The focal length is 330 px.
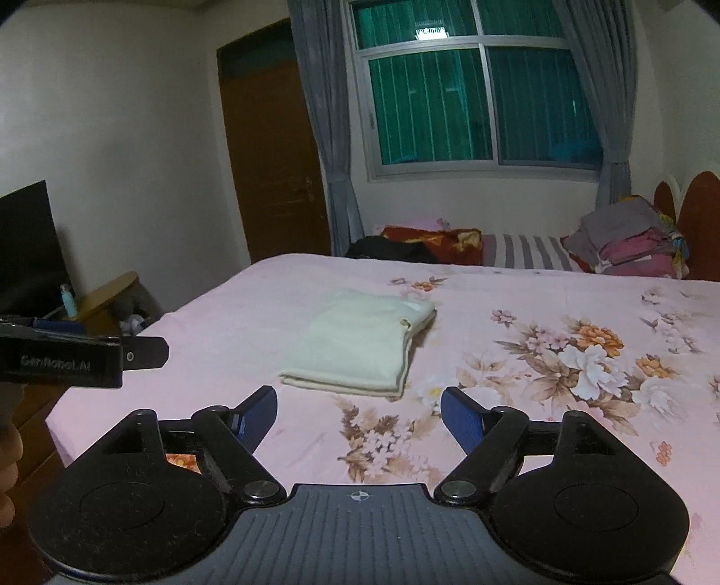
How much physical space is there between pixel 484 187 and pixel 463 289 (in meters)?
1.518

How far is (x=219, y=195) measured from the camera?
241.1 cm

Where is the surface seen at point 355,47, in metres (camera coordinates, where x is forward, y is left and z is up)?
(1.744, -0.009, 1.825)

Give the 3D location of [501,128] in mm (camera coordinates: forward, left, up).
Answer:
(1702, -929, 1154)

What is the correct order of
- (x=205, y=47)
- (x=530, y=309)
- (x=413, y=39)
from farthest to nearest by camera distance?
(x=205, y=47)
(x=413, y=39)
(x=530, y=309)

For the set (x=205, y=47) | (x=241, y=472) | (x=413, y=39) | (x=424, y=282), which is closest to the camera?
(x=241, y=472)

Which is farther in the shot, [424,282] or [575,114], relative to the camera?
[575,114]

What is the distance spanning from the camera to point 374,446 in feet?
1.116

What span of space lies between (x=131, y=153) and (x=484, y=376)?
2359mm

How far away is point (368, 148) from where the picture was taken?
202.6cm

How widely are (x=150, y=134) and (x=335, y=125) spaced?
1306 mm

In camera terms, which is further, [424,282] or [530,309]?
[424,282]

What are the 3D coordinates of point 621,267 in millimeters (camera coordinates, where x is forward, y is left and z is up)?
(1125, -1207, 198)

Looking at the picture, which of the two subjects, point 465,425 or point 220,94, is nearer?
point 465,425

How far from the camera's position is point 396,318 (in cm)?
58.1

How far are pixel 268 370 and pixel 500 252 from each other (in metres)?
1.517

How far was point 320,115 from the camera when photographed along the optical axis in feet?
6.122

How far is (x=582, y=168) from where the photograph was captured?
1565 millimetres

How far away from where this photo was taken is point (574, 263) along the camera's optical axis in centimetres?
136.4

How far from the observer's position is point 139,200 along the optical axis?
5.888 feet

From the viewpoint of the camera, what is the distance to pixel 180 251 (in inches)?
85.41

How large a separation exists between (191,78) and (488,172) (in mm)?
2342

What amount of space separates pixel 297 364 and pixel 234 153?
2.400m
